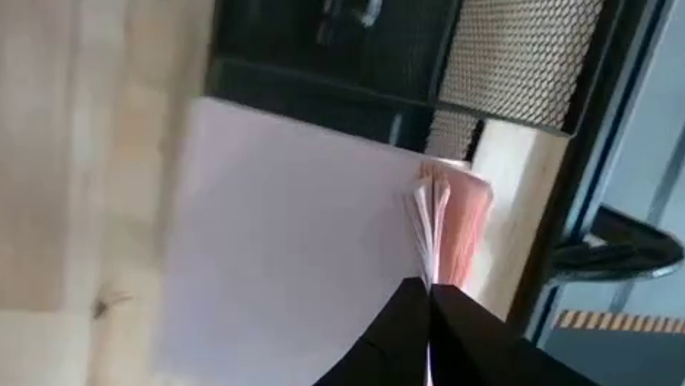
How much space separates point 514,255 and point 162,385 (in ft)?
0.673

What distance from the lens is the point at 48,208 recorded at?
0.655 feet

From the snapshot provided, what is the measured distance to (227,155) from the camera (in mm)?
213

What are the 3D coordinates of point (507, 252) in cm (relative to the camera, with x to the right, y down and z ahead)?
(9.9, 3.5, 27.6)

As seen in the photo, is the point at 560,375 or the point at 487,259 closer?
the point at 560,375

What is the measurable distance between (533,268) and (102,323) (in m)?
0.230

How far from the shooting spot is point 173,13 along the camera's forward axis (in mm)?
190

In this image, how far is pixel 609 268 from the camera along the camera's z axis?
10.21 inches

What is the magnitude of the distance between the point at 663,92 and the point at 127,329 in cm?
150.2

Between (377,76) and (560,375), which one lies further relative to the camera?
(377,76)

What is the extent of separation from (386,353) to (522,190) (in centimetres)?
21.9

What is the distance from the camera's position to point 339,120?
0.726ft

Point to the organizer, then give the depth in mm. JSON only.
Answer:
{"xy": [351, 24], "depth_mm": 208}

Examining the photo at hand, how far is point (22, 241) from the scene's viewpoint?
20.1cm

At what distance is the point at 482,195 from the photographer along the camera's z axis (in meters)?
0.129

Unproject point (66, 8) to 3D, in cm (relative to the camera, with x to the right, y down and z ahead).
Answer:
(-9.7, -6.5, 18.1)

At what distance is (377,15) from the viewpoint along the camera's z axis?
0.208 m

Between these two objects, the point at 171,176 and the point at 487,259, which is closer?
the point at 171,176
